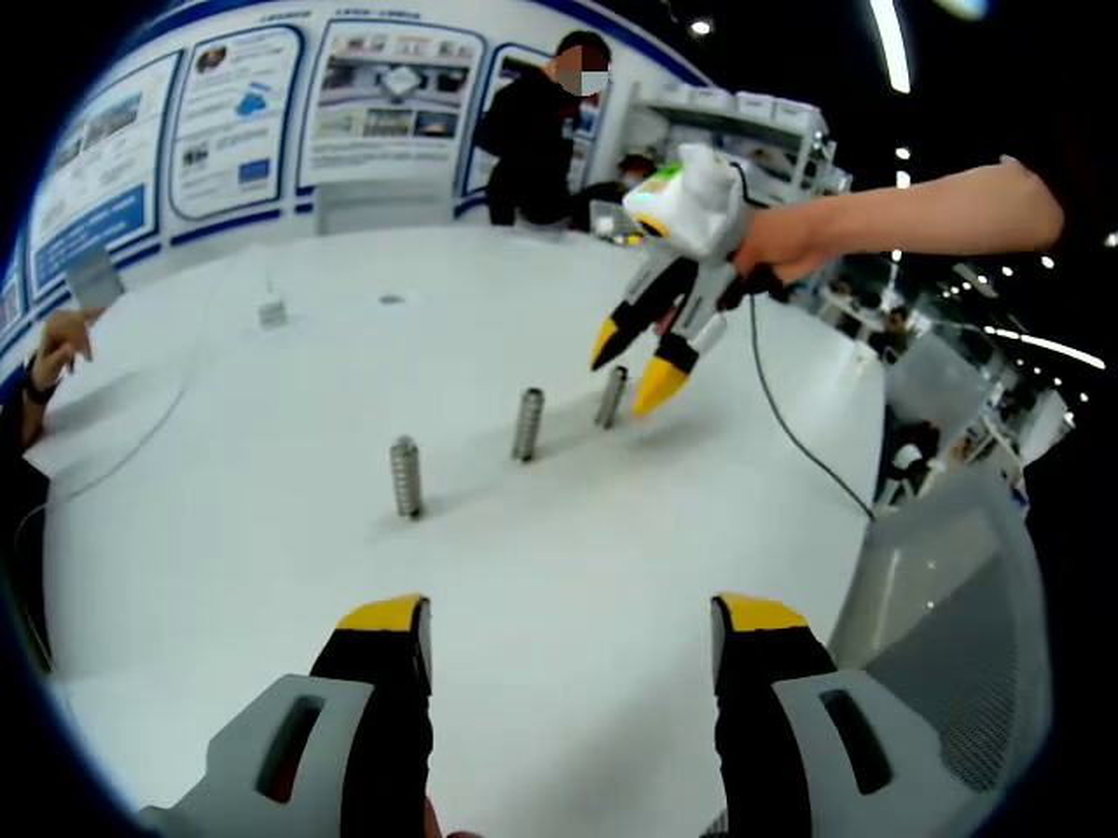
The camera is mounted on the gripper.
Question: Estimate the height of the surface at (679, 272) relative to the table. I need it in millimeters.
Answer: 139 mm

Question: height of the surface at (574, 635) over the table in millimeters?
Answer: 0 mm

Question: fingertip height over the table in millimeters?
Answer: 74 mm

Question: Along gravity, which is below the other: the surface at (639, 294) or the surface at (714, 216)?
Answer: the surface at (639, 294)

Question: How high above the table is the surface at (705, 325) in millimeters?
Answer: 116 mm

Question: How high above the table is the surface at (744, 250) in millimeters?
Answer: 177 mm

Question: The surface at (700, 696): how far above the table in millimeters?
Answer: 0 mm

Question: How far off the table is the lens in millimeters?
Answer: 188 mm

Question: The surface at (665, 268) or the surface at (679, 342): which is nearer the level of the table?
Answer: the surface at (679, 342)

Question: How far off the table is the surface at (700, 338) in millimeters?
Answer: 105 mm

